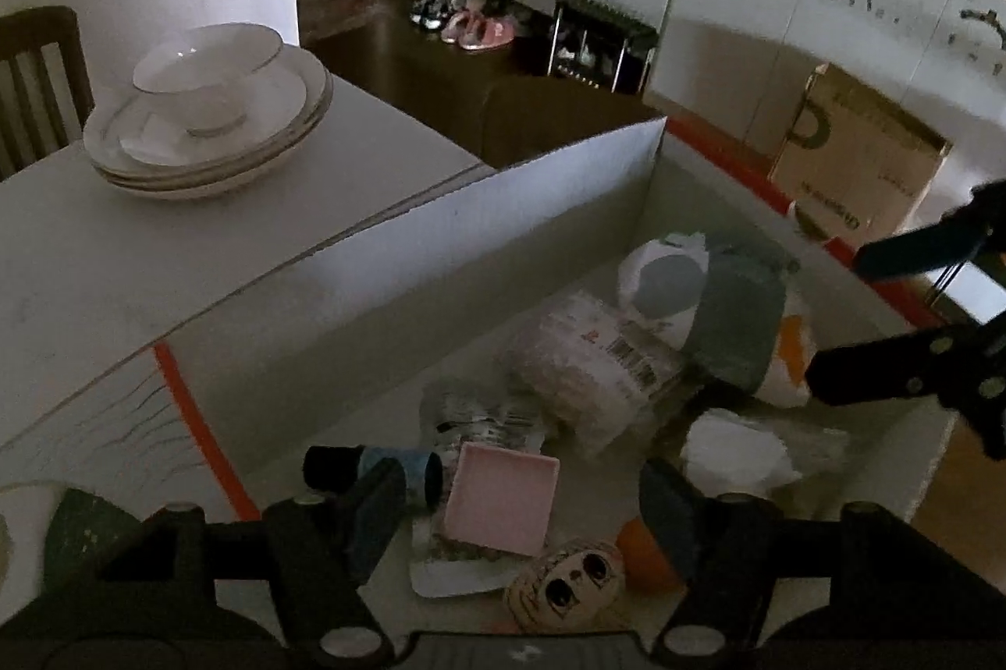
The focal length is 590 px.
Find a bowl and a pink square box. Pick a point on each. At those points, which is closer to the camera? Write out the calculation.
Bowl: pixel (193, 76), depth: about 33.2 cm
Pink square box: pixel (501, 498), depth: about 24.0 cm
Compare the depths: 24.0 < 33.2
Closer to the camera: pink square box
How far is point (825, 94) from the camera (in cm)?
135.1
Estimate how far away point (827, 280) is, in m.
0.276
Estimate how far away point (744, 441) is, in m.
0.223
